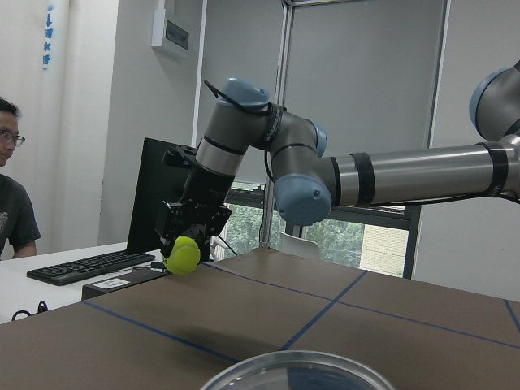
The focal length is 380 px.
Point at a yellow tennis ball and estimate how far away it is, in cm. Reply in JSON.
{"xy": [183, 260], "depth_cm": 63.7}
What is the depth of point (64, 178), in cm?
242.9
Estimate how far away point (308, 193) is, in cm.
51.5
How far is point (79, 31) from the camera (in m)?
2.36
